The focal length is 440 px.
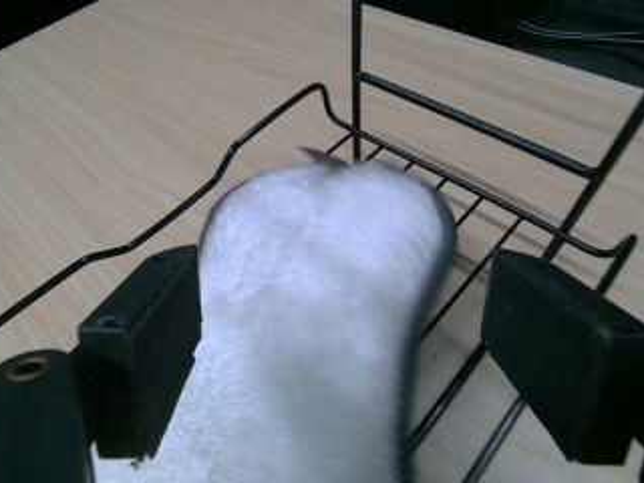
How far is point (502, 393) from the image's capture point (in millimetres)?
173

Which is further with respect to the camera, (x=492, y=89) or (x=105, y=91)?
(x=105, y=91)

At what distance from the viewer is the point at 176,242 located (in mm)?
231

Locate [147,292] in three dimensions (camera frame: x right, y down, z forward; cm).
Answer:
(-3.0, 0.9, 7.5)

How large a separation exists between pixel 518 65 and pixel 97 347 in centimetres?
31.3

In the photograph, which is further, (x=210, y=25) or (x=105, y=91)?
(x=210, y=25)

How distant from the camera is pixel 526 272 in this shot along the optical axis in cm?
8.8

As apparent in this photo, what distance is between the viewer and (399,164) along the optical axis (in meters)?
0.250

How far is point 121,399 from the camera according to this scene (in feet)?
0.217

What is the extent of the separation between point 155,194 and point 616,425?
0.786 feet

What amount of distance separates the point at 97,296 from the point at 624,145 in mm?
228

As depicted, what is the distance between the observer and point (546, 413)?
0.265ft

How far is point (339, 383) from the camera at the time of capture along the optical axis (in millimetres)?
138

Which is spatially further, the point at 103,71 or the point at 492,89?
the point at 103,71

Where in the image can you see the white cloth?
(316, 302)

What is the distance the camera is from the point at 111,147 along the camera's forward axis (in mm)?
282

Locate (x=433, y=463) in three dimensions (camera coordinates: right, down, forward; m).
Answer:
(0.040, 0.081, 0.161)

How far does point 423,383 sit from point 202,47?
0.305 metres
